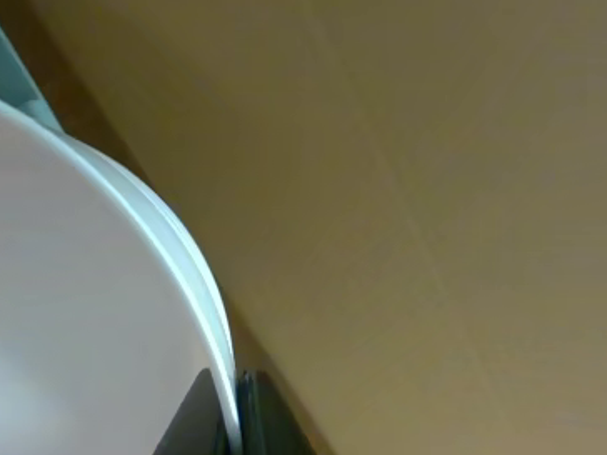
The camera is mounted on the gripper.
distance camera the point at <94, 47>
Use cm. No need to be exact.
40 centimeters
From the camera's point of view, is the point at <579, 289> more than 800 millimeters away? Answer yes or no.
No
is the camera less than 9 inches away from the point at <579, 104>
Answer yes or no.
No
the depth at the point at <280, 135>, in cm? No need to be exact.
43 centimeters
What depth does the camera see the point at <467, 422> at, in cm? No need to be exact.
56 centimeters
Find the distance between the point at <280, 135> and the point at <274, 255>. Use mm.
114 millimeters
